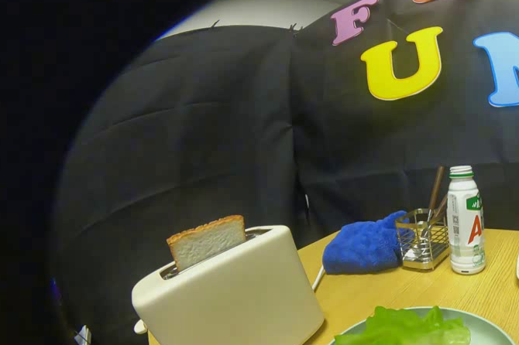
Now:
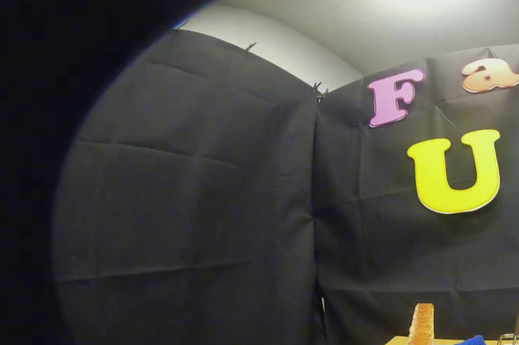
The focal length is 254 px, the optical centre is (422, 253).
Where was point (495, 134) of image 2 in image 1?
[438, 29]
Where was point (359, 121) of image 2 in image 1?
[324, 44]
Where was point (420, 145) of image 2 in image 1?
[371, 50]
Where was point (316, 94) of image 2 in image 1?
[292, 33]
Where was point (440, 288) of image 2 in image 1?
[390, 169]
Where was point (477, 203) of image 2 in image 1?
[420, 86]
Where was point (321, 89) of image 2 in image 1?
[297, 28]
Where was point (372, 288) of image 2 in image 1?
[338, 180]
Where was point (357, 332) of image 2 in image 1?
[328, 224]
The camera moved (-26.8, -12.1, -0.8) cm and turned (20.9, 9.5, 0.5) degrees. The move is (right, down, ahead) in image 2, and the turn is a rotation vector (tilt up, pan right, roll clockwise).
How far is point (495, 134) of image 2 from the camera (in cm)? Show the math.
Match in image 1: (438, 29)
Lens distortion: too large to triangulate
Depth by eye ≈ 66.9 cm
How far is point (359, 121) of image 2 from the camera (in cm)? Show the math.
Match in image 1: (324, 44)
Lens distortion: too large to triangulate
Depth by eye ≈ 82.3 cm
